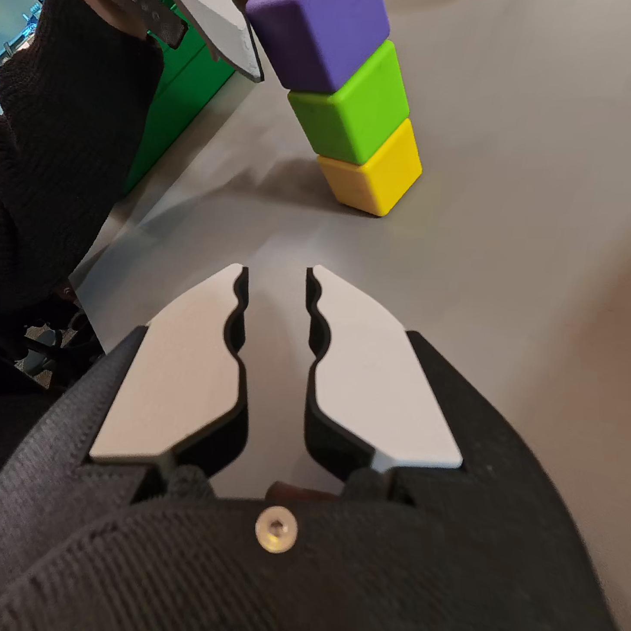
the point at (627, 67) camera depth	0.20 metres.
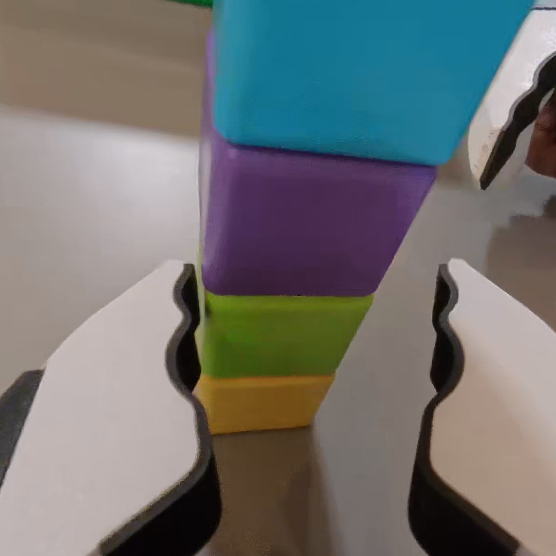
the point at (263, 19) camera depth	0.07 metres.
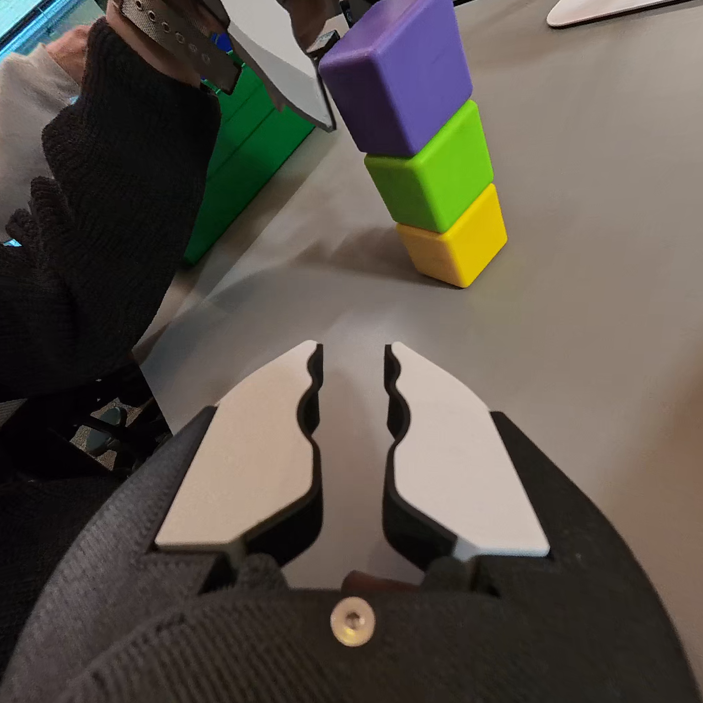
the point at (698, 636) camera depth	0.10 metres.
